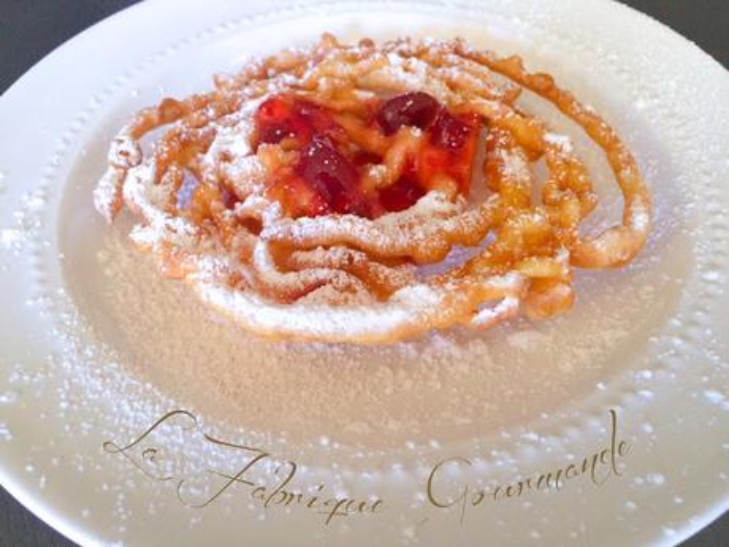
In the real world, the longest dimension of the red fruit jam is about 0.065 m.
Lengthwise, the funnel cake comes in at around 0.158 m.
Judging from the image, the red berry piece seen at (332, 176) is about 0.024 m long.
